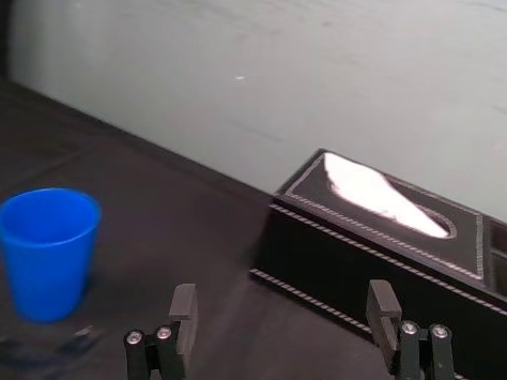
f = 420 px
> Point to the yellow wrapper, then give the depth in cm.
Not visible
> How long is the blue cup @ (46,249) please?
9.3 cm
